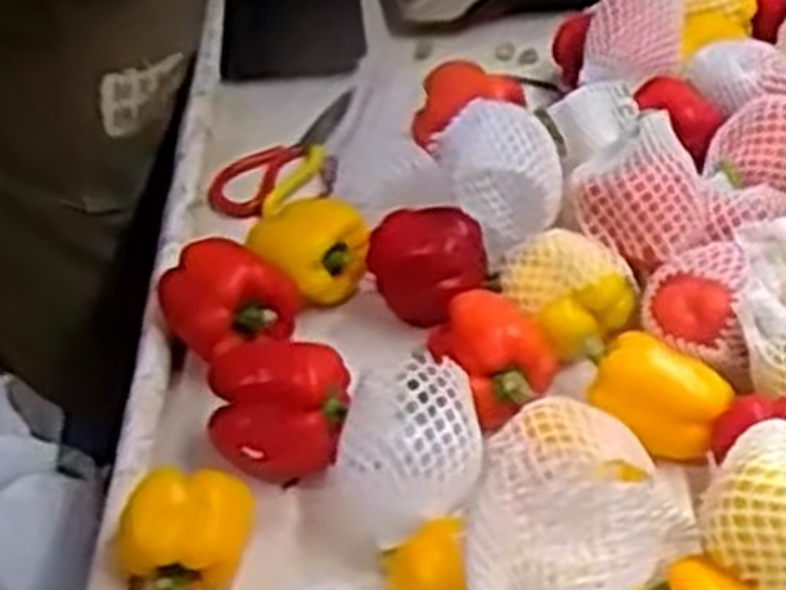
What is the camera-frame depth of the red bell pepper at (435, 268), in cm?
97.0
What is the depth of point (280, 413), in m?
0.828
